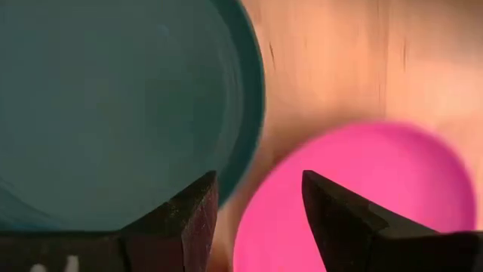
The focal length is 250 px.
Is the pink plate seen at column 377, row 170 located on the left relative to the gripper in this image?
No.
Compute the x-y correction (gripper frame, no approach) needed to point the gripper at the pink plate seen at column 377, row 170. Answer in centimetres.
Go 9.9 centimetres to the right and 3.9 centimetres down.
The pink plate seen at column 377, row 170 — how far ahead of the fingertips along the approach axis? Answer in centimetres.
I'd say 8.0 centimetres.
